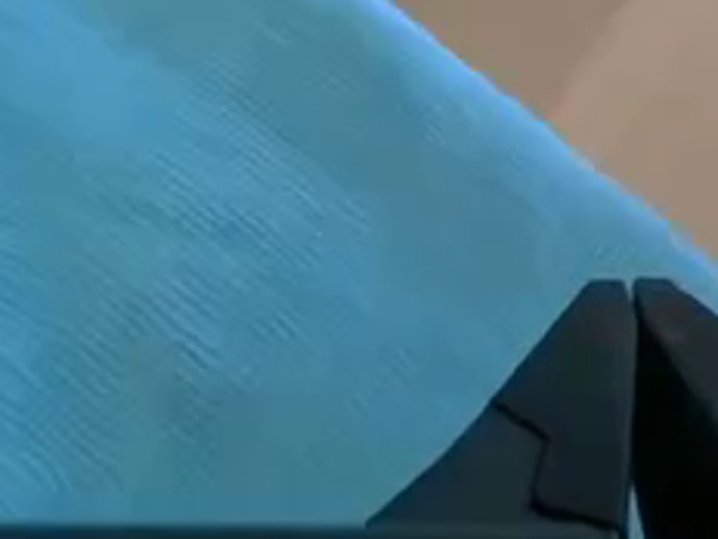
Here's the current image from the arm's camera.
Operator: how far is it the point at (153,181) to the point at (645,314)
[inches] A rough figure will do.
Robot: 3 in.
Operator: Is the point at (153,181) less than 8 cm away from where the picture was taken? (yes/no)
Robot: No.
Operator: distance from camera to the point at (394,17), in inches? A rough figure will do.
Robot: 6 in.
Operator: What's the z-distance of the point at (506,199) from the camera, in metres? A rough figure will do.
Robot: 0.15 m.
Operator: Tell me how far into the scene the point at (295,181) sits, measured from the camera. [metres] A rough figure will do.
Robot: 0.15 m.
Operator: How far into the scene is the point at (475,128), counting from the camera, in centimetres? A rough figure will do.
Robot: 15 cm.
